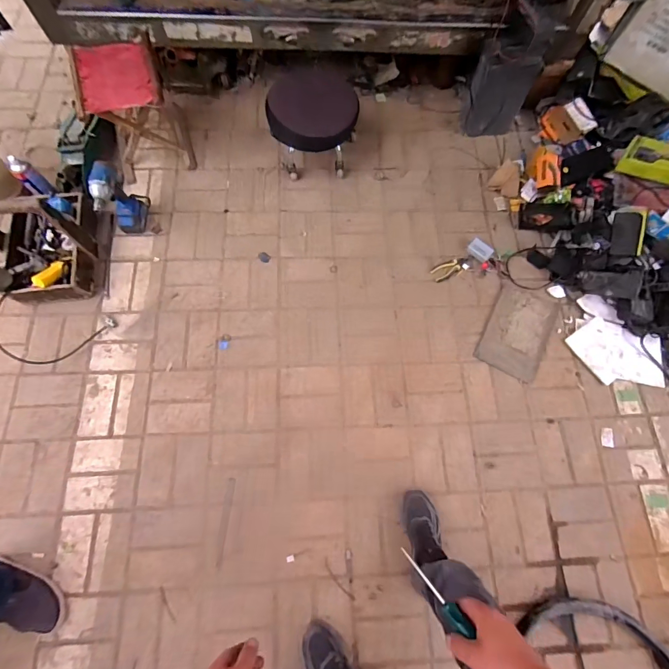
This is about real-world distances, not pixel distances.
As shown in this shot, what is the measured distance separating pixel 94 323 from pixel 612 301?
1.725m

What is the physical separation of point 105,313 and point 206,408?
1.528 ft

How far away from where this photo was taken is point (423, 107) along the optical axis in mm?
1484

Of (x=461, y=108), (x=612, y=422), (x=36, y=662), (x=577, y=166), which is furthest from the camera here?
(x=461, y=108)

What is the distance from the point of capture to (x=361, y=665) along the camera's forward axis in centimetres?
88.1

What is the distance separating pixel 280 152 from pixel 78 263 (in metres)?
0.814

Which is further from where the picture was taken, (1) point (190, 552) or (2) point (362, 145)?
(2) point (362, 145)

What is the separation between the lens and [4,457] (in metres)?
1.005

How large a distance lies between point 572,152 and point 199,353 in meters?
1.580

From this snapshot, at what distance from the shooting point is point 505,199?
1344mm

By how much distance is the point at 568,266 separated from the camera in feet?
4.084

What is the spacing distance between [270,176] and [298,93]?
0.950 feet

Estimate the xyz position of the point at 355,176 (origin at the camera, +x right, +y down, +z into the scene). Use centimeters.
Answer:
(8.0, -60.0, 132.7)

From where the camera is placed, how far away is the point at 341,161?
1293mm

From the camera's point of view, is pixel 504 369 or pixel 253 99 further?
pixel 253 99

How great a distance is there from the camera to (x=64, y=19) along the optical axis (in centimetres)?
113.5

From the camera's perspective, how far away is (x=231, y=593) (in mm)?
931

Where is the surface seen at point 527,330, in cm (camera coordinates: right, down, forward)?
(65.3, -1.3, 118.5)

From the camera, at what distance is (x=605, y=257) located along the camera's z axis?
47.72 inches

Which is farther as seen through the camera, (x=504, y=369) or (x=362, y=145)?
(x=362, y=145)

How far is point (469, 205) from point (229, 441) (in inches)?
47.04

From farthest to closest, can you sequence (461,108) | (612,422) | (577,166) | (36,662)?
1. (461,108)
2. (577,166)
3. (612,422)
4. (36,662)

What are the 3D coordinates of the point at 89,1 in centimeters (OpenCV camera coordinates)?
(-80.5, -109.3, 114.8)
